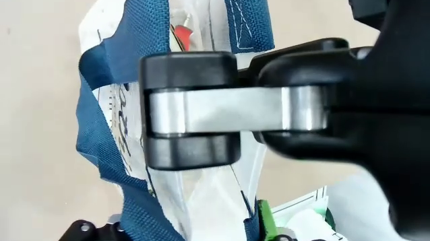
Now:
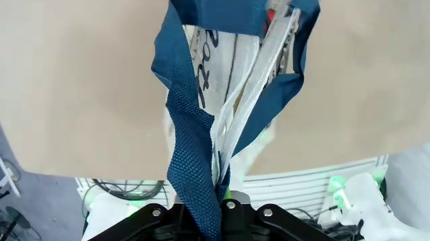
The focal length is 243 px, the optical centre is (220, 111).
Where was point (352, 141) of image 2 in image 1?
hidden
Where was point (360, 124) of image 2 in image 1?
hidden
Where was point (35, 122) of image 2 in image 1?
out of view
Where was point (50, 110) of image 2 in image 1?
out of view
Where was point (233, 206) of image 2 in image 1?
on the gripper
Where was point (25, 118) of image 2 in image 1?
out of view
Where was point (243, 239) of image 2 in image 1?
on the gripper
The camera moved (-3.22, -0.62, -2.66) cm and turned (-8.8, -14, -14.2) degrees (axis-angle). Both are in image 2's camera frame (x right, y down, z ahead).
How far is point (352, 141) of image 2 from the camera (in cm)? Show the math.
Match in image 1: hidden, so can't triangulate
Depth ~ 49.1 cm
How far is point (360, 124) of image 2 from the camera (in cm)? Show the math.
Match in image 1: hidden, so can't triangulate
Depth ~ 47.1 cm
